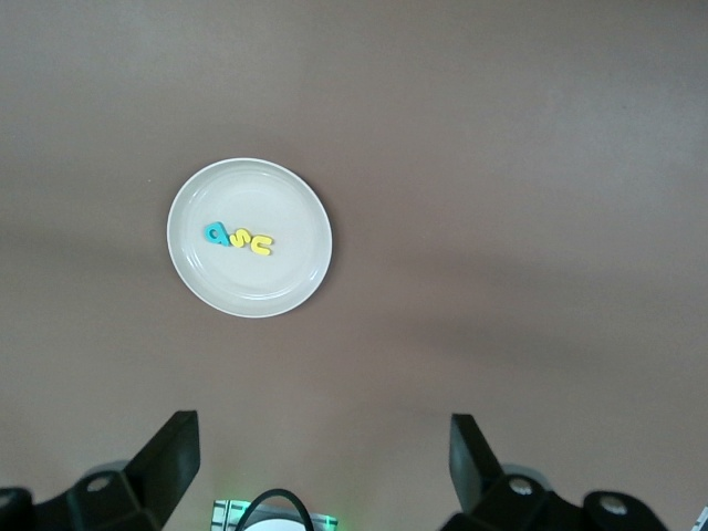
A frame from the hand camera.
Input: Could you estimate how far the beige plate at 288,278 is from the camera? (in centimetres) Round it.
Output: 55 cm
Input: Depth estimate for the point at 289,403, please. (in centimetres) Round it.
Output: 61 cm
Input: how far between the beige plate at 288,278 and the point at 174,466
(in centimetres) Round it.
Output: 43 cm
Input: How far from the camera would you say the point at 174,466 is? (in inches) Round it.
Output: 5 in
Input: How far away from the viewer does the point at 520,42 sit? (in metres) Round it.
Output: 0.48 m
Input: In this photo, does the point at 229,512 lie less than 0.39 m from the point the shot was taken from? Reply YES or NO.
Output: NO
